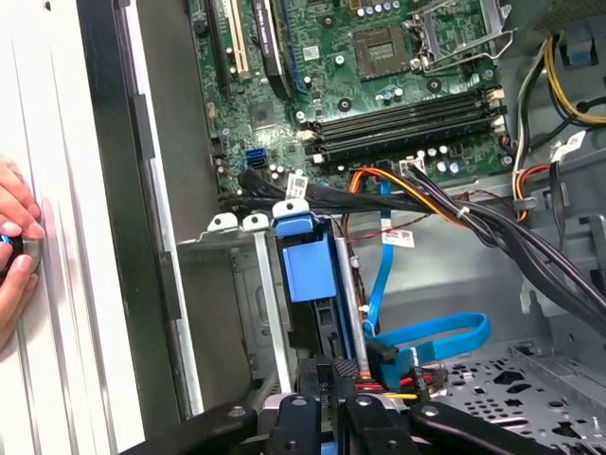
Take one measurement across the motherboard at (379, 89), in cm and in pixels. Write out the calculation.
Physical span: about 24.9 cm
Endpoints: (204, 97), (498, 84)
Apparent span = sqrt((498 - 204)^2 + (97 - 84)^2) = 294 px
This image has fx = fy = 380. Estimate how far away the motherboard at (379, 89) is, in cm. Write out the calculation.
Distance = focal length * physical span / apparent span = 380 * 24.9 / 294 = 32.2 cm
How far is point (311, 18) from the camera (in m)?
0.325
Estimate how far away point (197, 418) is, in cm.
10.1
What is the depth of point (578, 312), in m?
0.192
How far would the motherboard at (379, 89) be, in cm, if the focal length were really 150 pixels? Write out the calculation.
Distance = focal length * physical span / apparent span = 150 * 24.9 / 294 = 12.7 cm
